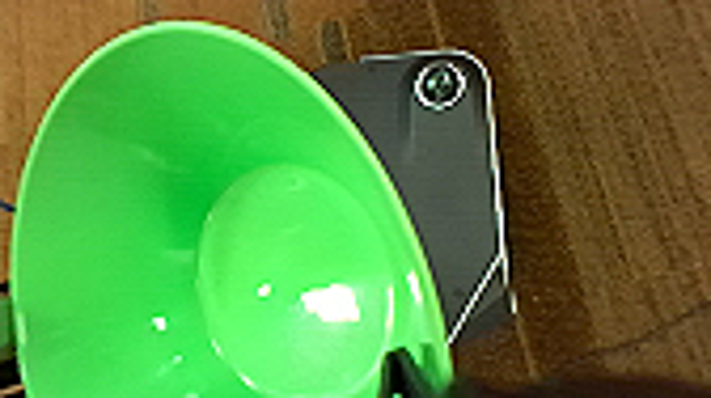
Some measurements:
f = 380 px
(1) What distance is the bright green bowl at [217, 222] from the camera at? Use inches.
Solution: The camera is 7.3 in from the bright green bowl at [217, 222].
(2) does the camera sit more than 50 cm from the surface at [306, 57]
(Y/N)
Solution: Y.
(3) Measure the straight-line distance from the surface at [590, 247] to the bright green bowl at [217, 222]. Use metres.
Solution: Estimated: 0.641 m.
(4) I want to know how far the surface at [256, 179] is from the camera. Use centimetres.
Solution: Approximately 18.0 cm.
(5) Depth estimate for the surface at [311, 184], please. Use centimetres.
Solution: It's about 17.1 cm away.
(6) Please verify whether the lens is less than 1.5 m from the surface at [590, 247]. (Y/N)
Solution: Y.
